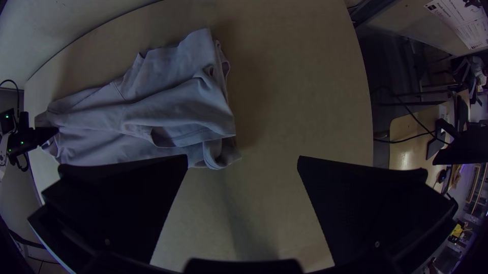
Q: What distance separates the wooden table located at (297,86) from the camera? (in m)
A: About 0.292 m.
